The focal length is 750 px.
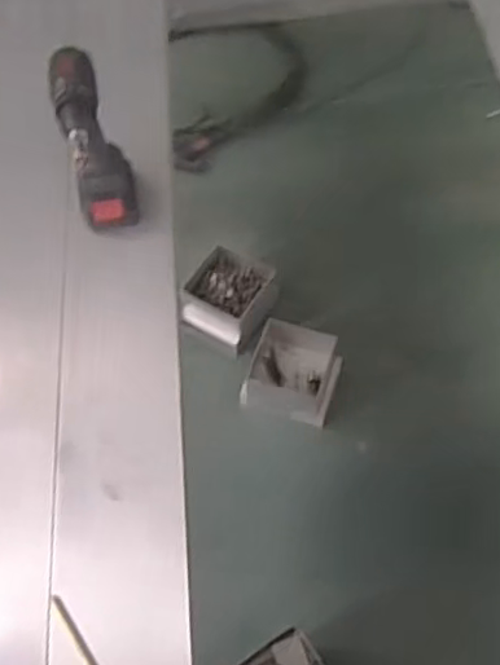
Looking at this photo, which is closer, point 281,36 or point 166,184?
point 166,184

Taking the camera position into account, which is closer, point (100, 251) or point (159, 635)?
point (159, 635)

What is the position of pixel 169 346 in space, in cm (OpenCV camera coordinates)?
(-10.1, 1.8, 95.4)

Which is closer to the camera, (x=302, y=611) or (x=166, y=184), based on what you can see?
(x=166, y=184)

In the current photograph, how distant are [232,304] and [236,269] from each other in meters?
0.084

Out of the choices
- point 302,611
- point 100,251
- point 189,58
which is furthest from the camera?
point 189,58

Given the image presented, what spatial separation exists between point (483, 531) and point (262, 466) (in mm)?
452

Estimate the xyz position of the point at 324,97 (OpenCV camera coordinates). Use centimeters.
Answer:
(19.0, -59.1, 191.7)

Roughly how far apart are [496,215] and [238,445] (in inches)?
30.17

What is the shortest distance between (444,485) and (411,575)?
0.185 meters

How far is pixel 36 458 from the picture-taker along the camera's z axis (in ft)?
2.940

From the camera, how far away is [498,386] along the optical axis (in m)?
1.495

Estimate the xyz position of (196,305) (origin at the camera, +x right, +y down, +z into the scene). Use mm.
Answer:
(-113, -55, 1606)

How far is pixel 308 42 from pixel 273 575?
1.326 meters

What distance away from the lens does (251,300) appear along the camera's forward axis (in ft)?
5.222

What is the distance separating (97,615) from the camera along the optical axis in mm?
802

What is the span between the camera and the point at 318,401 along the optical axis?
1510 mm

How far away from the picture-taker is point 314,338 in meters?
1.535

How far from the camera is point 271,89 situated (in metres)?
2.011

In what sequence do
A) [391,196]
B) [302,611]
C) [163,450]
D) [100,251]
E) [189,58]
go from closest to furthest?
[163,450]
[100,251]
[302,611]
[391,196]
[189,58]

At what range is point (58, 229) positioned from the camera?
105.5 cm

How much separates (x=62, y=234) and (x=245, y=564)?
2.465ft

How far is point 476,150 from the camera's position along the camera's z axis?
67.28 inches
